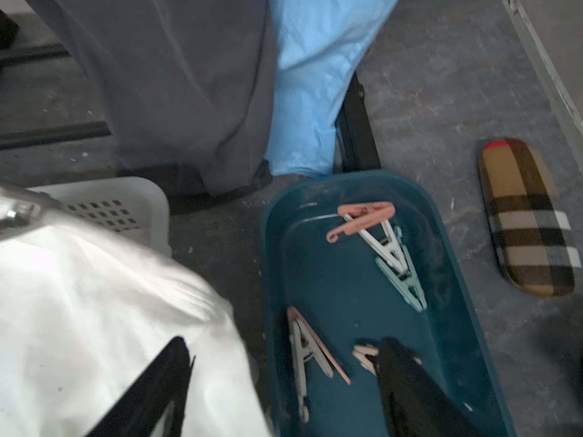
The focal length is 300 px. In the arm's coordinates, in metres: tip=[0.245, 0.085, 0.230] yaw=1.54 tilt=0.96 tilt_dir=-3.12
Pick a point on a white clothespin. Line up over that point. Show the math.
White clothespin: pixel (308, 348)
Spot straight below the gripper: (305, 353)
Error right in the picture: about 0.003 m
Error up in the picture: about 0.003 m
Picture right, in the arm's axes = (cos(yaw), sin(yaw)) = (cos(1.54), sin(1.54)) = (0.031, 1.000)
Picture up, in the arm's axes = (-sin(yaw), cos(yaw)) = (-1.000, 0.031)
Move = error right * picture right + error up * picture up = 0.003 * (0.031, 1.000) + 0.003 * (-1.000, 0.031) = (-0.003, 0.003) m
Goal = tip + move = (0.245, 0.085) + (-0.003, 0.003) = (0.242, 0.088) m
Length of the move = sqrt((-0.003)^2 + 0.003^2) = 0.004 m
Already lined up (within 0.02 m)? 0.004 < 0.02, so yes
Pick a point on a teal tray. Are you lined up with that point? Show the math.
Teal tray: pixel (320, 277)
Spot straight below the gripper: (305, 353)
Error right in the picture: about 0.016 m
Error up in the picture: about 0.066 m
Picture right, in the arm's axes = (cos(yaw), sin(yaw)) = (cos(1.54), sin(1.54)) = (0.031, 1.000)
Picture up, in the arm's axes = (-sin(yaw), cos(yaw)) = (-1.000, 0.031)
Move = error right * picture right + error up * picture up = 0.016 * (0.031, 1.000) + 0.066 * (-1.000, 0.031) = (-0.066, 0.018) m
Goal = tip + move = (0.245, 0.085) + (-0.066, 0.018) = (0.179, 0.103) m
Length of the move = sqrt((-0.066)^2 + 0.018^2) = 0.068 m
Lined up (within 0.02 m)? 0.068 >= 0.02, so no
